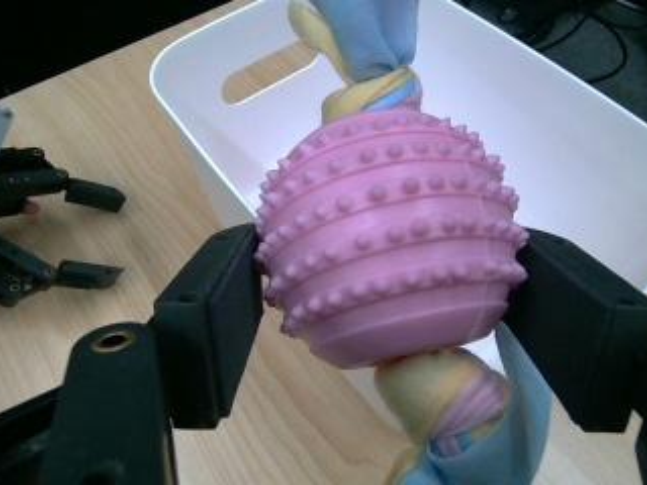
* **pixel (284,85) vs pixel (439,126) farther:** pixel (284,85)
* **pixel (7,211) or the ball near (389,243) in front:** the ball near (389,243)
* **pixel (526,300) distance from lens:** 89 mm
* **farther item, pixel (573,447) vs pixel (312,332):** pixel (573,447)
* **camera depth of pixel (336,219):** 80 mm
* **distance between pixel (312,332) and the ball near (389,243):** 23 mm
